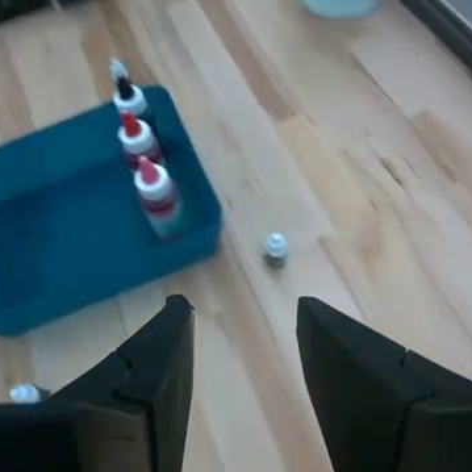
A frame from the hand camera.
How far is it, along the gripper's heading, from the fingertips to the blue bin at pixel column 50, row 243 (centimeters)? 32.7 centimeters
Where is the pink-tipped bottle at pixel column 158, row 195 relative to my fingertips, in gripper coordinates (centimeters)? 5.0 centimeters left; 3.3 centimeters down; 24.4 centimeters forward
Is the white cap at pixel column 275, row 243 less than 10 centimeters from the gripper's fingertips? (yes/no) no
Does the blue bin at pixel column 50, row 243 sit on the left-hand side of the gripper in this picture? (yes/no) yes
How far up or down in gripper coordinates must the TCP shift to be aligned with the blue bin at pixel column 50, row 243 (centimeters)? 10.8 centimeters down
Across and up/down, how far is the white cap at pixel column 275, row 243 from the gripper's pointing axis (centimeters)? 4.9 centimeters right; 7.7 centimeters down
